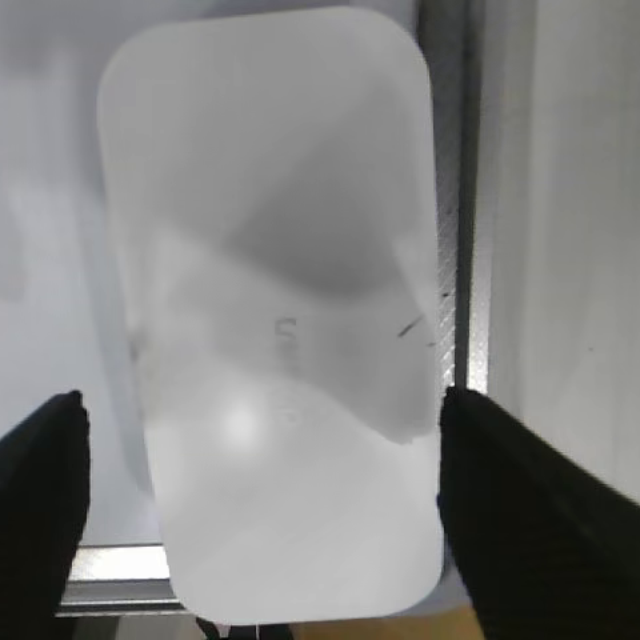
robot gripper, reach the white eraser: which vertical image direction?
up

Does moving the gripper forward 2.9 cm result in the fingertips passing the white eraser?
Yes.

